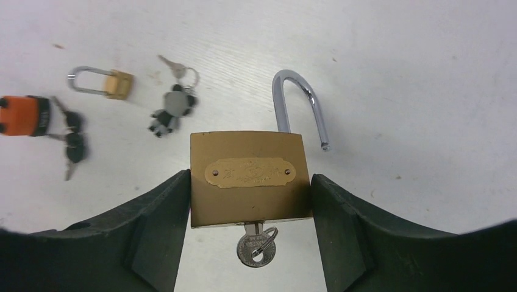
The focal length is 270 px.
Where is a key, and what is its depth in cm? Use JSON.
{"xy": [72, 118], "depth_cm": 29.8}
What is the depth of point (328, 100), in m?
0.261
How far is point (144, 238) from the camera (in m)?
0.083
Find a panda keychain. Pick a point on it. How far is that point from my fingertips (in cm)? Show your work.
Where the fingertips would meet: at (251, 178), depth ≈ 14.9 cm
Panda keychain: at (180, 100), depth ≈ 27.3 cm
Forward = object depth - fingertip depth = 27.3 - 14.9 = 12.4 cm
Right of the fingertips ≈ -7.6 cm
Down from the fingertips ≈ -6.5 cm
Total distance = √(forward² + right² + down²) = √(12.4² + (-7.6)² + (-6.5)²) = 15.9 cm
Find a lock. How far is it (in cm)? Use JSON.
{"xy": [117, 84], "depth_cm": 27.2}
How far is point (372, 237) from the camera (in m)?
0.071
